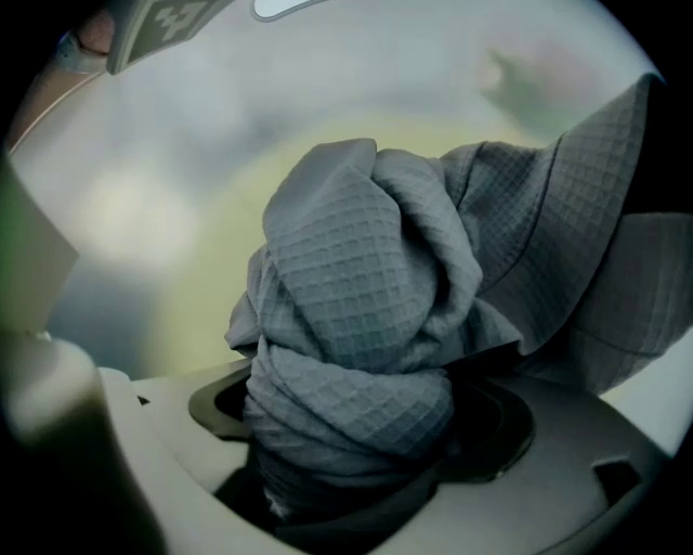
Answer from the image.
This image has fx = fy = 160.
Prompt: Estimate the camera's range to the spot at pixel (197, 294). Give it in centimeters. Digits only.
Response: 27.8

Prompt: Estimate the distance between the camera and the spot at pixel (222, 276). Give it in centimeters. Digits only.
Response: 27.8

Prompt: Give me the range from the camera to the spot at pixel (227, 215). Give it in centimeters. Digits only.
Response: 30.6

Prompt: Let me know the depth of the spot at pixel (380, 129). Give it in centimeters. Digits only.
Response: 28.7

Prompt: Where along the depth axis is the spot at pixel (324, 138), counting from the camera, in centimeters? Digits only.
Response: 30.6

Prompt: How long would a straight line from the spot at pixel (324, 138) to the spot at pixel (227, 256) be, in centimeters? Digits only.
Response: 33.5

